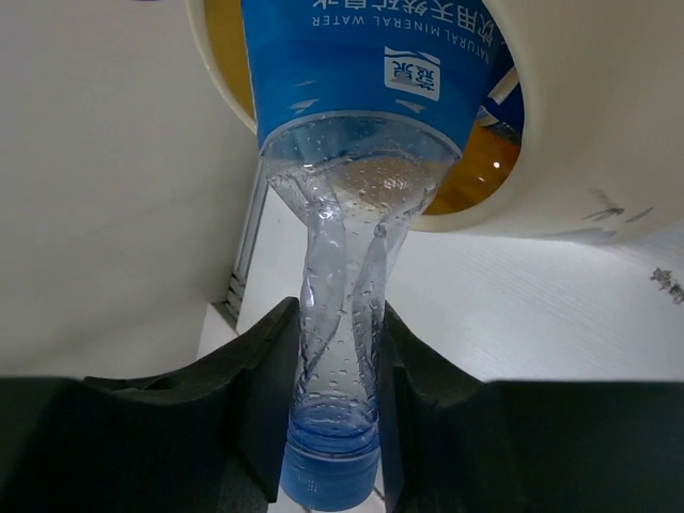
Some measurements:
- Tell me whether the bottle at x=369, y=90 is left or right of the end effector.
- right
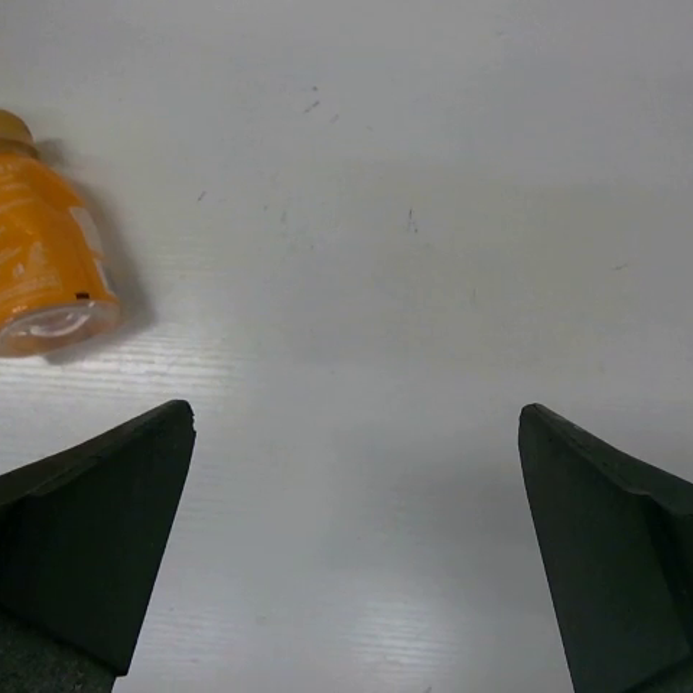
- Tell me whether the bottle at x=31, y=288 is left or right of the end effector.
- left
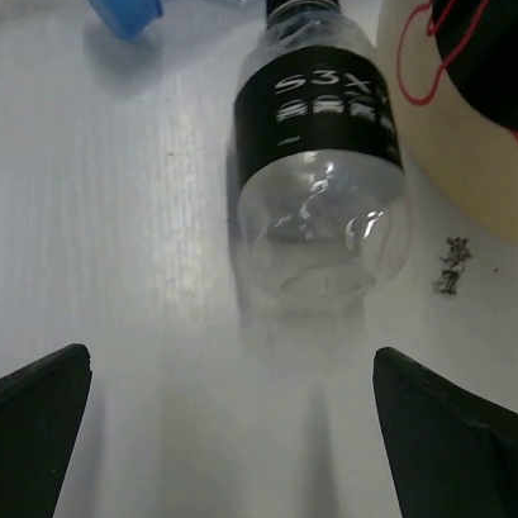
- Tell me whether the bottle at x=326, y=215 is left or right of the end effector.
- right
